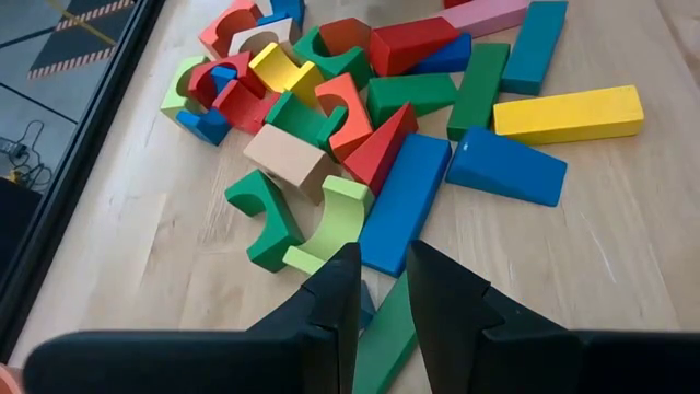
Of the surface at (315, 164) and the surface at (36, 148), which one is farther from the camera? The surface at (36, 148)
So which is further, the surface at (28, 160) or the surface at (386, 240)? The surface at (28, 160)
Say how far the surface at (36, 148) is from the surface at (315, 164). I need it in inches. Approx. 106.4 in
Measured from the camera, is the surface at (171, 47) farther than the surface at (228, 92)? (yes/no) Yes
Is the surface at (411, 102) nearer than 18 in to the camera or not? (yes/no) Yes
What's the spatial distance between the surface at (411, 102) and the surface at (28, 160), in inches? Approx. 106.9 in
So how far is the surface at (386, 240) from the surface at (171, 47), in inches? Approx. 14.6 in
